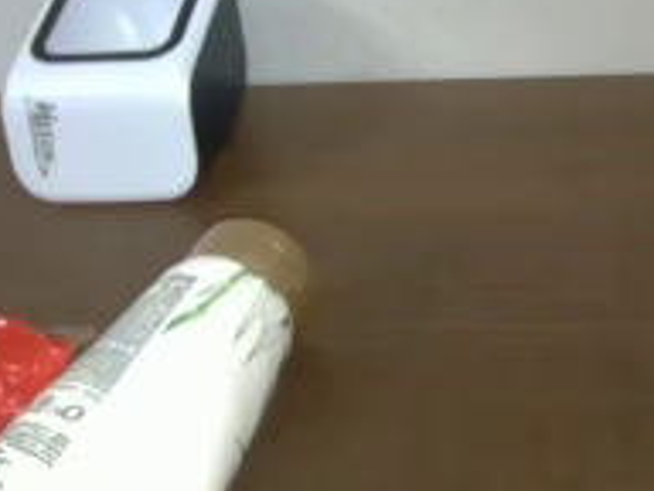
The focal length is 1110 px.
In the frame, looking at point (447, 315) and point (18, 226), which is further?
point (18, 226)

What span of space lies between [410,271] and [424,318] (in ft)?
0.119

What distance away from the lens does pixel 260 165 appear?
57.4 centimetres

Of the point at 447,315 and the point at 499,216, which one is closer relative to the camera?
the point at 447,315

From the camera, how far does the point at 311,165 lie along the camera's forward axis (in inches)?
22.27

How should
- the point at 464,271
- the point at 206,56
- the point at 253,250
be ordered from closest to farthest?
the point at 253,250, the point at 464,271, the point at 206,56

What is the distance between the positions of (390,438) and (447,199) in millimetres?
164

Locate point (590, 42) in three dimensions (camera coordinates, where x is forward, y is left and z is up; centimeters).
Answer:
(60.6, -14.9, 11.4)

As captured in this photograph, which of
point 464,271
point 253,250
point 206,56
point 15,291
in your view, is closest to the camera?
point 253,250

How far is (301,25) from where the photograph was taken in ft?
2.114

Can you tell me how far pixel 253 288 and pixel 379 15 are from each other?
284mm

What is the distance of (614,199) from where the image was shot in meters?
0.489

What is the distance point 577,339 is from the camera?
405 millimetres

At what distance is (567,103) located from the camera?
23.00 inches

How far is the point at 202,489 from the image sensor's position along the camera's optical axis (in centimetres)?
33.2

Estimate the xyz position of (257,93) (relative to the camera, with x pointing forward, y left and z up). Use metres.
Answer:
(0.656, 0.037, 0.087)

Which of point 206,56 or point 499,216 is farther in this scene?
point 206,56

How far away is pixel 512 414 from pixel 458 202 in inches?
6.15

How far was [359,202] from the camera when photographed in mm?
525

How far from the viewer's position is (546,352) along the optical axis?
40.2 centimetres

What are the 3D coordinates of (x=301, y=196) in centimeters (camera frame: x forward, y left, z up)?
(53.7, 0.9, 2.4)

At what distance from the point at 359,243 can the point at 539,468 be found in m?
0.167

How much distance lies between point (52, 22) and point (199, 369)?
272 millimetres
